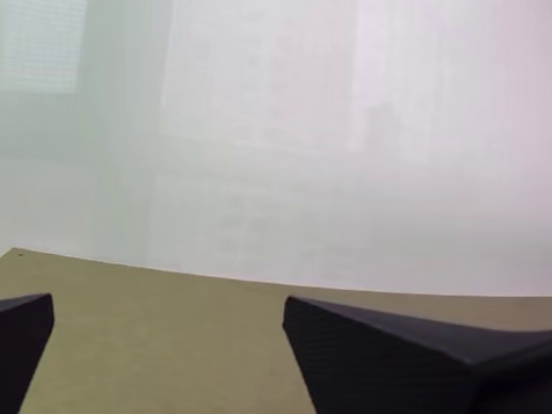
> I'd like the distance from the camera to the spot at (383, 138).
The spot at (383, 138) sits about 615mm away.
> Looking from the camera, how much further away is the spot at (291, 50) than the spot at (247, 362)?
The spot at (291, 50) sits 189mm further back.
> The spot at (167, 238) — depth?
Looks like 562mm.
> What is the distance between the camera and the spot at (415, 82)?
The spot at (415, 82) sits about 614mm away.
> Straight-line distance, the spot at (383, 138) to the spot at (291, 50)?
It comes to 195mm.
> Compute the depth of the spot at (16, 147) in camera coordinates.
Approximately 486mm.
> What's the camera depth reading for the spot at (319, 113)?
584mm, roughly.
